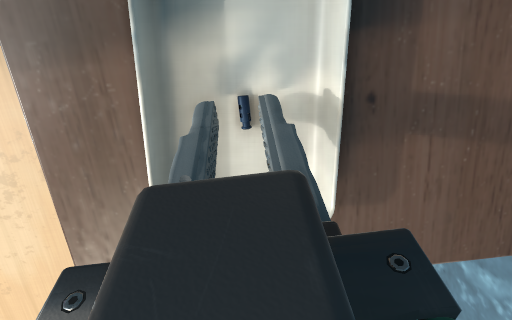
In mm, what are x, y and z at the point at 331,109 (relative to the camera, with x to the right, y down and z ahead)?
(47, -32, 176)

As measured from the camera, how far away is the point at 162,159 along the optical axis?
7.37 inches

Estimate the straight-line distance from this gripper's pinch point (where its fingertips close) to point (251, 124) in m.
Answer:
0.030

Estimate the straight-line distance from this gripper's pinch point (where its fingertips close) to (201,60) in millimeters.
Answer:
46

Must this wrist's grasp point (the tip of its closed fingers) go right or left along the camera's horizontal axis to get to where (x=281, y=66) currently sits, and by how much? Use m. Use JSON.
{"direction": "right", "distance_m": 0.027}

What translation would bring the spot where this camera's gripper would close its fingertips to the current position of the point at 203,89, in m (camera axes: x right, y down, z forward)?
(-0.024, -0.018, 0.021)

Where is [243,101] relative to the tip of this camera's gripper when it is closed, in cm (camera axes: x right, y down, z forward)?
(0.2, -0.9, 1.7)

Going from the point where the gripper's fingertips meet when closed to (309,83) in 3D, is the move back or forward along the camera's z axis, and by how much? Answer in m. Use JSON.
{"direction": "forward", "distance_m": 0.022}

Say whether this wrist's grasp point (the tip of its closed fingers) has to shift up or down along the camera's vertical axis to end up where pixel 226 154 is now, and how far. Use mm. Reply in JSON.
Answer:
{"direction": "down", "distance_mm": 25}

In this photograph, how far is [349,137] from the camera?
0.203 metres

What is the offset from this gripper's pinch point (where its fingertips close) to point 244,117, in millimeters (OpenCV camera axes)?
(3, 1, 19)

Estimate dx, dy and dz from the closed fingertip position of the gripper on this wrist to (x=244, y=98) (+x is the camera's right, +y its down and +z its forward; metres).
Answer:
(0.003, -0.011, 0.016)

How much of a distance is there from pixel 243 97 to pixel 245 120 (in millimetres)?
15

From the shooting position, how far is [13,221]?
1054 mm

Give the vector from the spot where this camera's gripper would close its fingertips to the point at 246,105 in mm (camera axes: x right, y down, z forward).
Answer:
(4, -7, 18)

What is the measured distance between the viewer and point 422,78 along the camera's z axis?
193 millimetres

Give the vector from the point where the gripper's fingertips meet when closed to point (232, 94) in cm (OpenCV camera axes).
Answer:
(-0.5, -1.5, 2.2)

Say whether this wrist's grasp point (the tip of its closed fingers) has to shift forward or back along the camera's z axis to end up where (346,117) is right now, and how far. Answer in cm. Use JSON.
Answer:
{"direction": "forward", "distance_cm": 3.3}
